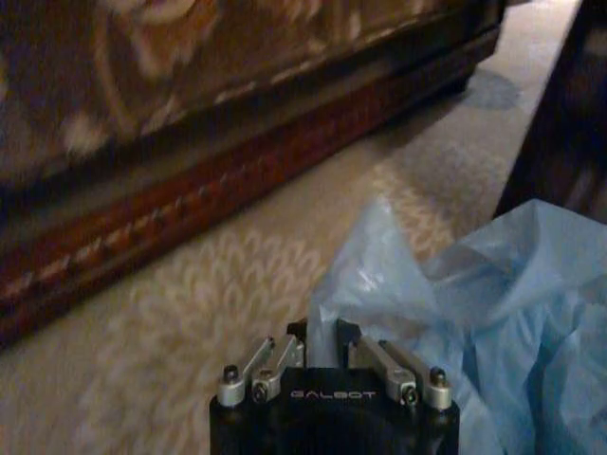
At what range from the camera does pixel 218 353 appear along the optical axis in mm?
493

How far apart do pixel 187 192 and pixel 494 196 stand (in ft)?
2.34

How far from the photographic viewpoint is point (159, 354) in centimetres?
48.7

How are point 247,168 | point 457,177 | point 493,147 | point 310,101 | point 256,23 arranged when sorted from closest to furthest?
1. point 256,23
2. point 247,168
3. point 310,101
4. point 457,177
5. point 493,147

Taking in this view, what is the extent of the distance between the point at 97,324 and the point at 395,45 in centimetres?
76.2

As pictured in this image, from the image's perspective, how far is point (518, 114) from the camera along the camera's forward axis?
1.07 metres

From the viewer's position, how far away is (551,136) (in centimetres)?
47.9

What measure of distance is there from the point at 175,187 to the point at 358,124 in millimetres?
439

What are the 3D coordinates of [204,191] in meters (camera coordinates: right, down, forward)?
(-0.178, -0.051, 0.529)

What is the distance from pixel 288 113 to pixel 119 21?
33.4cm

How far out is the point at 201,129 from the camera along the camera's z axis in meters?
0.49

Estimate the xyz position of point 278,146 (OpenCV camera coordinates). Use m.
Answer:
(-0.058, -0.124, 0.603)

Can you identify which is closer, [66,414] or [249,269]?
[66,414]

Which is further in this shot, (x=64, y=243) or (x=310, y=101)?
(x=310, y=101)

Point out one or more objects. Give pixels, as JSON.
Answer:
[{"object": "pale blue garbage bag", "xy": [445, 313]}]

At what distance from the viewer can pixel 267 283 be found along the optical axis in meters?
0.58

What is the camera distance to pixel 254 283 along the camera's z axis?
580 mm

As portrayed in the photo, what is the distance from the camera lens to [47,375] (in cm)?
46.1
